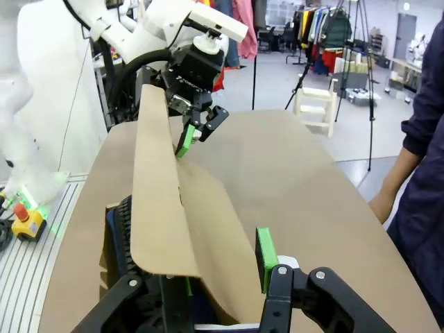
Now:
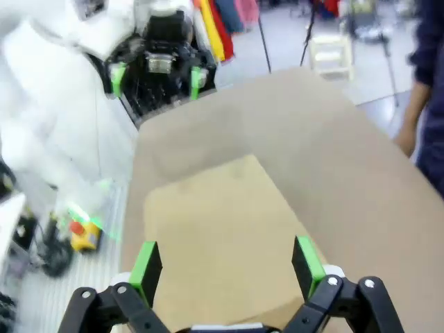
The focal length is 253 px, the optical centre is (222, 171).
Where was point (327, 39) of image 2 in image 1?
[316, 92]
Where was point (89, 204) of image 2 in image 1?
[39, 191]
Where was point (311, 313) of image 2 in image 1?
on the gripper
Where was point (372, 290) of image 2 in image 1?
on the gripper
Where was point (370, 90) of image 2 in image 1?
[346, 150]
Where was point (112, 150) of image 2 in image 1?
[78, 146]
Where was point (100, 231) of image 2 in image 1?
[44, 222]
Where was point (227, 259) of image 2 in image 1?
hidden
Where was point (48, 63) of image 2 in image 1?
[44, 39]
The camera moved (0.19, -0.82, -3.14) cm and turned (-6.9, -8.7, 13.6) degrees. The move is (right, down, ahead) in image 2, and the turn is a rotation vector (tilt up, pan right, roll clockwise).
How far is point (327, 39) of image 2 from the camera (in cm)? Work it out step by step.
Same point in image 1: (316, 92)
Lens distortion: too large to triangulate
Estimated depth ≈ 202.7 cm
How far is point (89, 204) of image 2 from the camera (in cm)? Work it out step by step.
Same point in image 1: (39, 191)
Lens distortion: too large to triangulate
Estimated depth ≈ 73.2 cm
